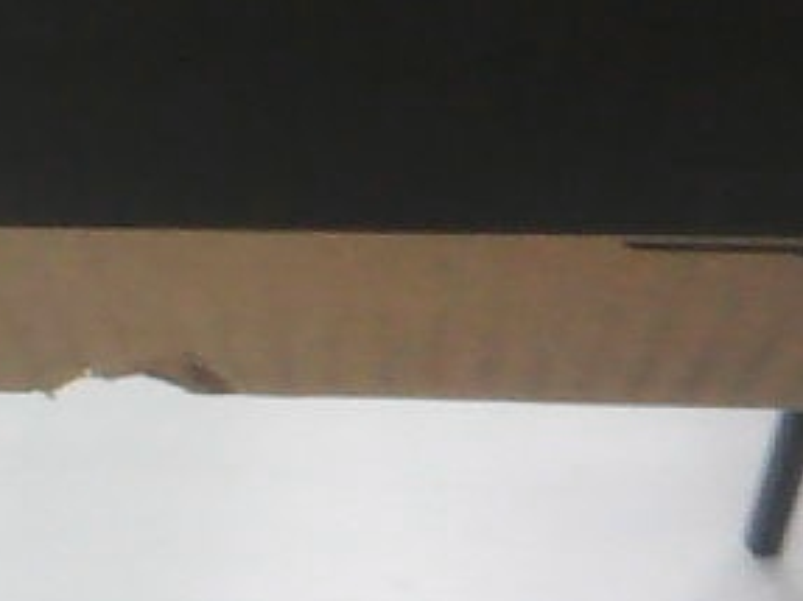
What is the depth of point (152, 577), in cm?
161.1
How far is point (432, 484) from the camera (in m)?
1.779
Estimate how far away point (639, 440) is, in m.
1.858
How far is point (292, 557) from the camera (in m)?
1.644
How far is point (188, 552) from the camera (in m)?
1.683
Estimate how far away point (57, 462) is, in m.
1.872
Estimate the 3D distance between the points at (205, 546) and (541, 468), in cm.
46.1
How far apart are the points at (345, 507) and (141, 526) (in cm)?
25.8
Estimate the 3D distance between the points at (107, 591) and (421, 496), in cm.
42.6
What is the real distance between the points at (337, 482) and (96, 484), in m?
0.318
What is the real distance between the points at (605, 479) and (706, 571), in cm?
21.6
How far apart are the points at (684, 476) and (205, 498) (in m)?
0.620
